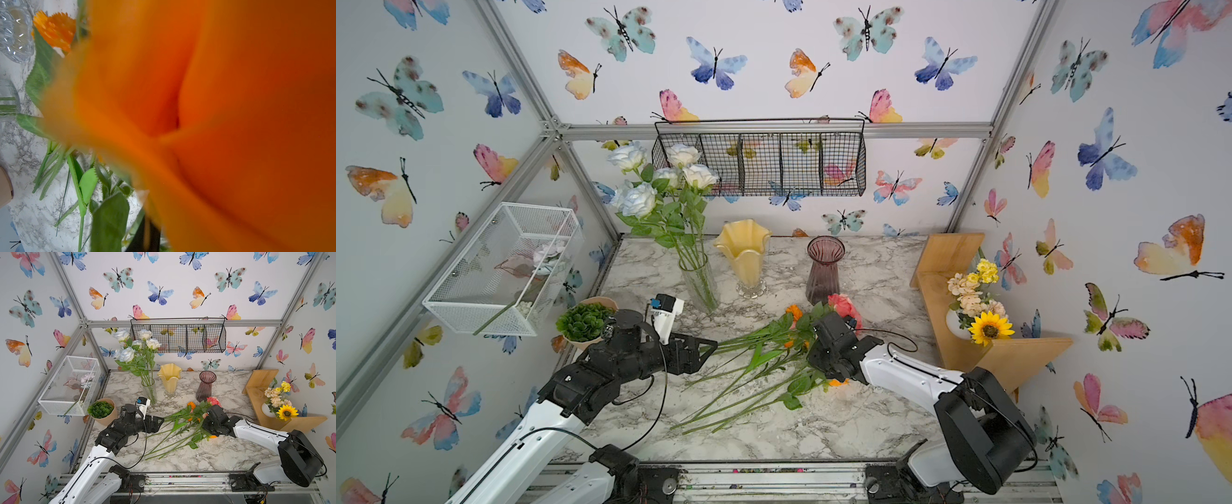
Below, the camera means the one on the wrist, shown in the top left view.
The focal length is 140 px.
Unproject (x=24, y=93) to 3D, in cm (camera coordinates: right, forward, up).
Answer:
(-25.7, 25.2, 5.5)

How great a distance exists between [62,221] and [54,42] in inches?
12.45

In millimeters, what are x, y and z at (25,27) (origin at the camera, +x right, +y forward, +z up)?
(-203, 200, 130)

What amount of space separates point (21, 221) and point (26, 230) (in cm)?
3.0

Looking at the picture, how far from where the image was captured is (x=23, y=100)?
0.854 ft

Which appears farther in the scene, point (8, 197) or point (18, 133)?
point (8, 197)

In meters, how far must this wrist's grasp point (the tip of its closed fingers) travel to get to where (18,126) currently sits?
0.371

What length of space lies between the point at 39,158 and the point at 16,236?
0.460 meters

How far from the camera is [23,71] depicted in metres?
0.239

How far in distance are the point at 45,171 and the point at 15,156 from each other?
14.9 cm

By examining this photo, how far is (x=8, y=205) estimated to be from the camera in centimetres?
43.5

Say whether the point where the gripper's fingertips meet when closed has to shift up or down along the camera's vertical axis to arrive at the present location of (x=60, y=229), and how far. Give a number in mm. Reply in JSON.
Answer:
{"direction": "down", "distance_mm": 149}

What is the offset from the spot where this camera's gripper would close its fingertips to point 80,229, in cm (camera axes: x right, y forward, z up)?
(-15.9, 15.9, -12.4)

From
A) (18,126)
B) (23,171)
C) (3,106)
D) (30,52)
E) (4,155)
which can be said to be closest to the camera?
(30,52)

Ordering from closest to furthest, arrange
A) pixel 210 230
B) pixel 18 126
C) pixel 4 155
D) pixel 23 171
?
pixel 210 230 → pixel 18 126 → pixel 23 171 → pixel 4 155

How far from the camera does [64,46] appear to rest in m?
0.111

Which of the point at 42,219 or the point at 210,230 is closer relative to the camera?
the point at 210,230

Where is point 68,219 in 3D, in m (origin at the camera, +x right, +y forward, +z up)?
(-0.189, 0.268, -0.164)

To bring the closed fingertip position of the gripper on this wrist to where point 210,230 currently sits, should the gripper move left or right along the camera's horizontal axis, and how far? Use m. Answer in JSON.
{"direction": "right", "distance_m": 0.019}

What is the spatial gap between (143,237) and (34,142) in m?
0.325

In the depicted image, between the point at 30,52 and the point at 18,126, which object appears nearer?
the point at 30,52

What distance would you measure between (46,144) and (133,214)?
20.0cm

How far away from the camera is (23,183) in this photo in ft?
1.118

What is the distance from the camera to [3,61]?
0.267 metres

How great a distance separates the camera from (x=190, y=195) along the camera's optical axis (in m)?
0.078

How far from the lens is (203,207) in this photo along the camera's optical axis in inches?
2.96

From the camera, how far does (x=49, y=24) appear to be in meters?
0.111
